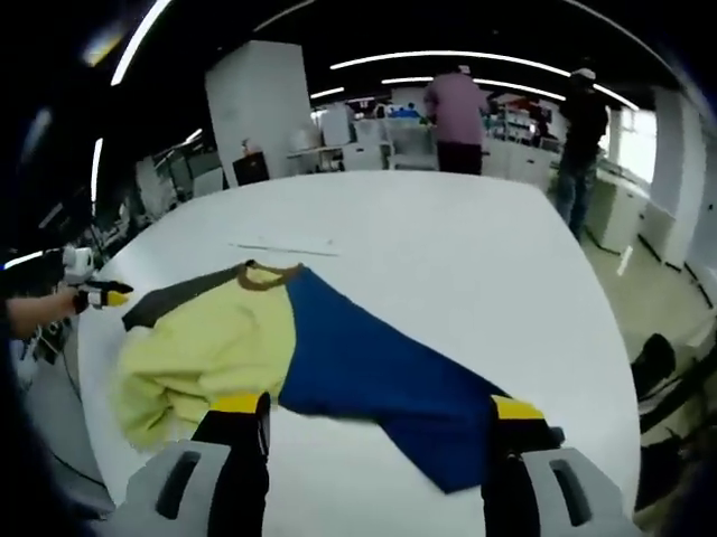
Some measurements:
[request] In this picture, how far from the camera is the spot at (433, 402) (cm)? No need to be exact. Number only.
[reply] 18
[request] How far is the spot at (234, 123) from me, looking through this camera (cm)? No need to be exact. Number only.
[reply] 204
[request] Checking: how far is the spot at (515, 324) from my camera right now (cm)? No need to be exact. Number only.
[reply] 24
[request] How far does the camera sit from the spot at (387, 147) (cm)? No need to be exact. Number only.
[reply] 198
